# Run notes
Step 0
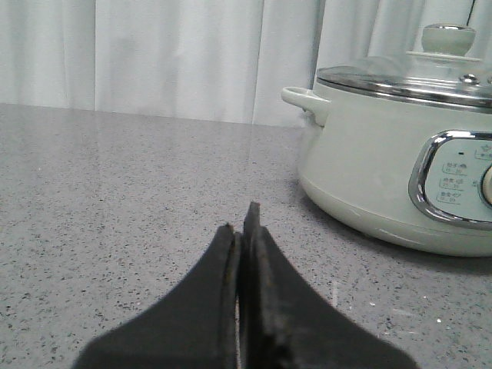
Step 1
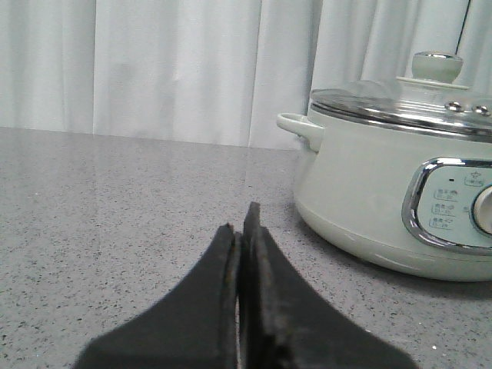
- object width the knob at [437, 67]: 2.7 centimetres
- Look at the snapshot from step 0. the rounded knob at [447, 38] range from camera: 35.3 centimetres
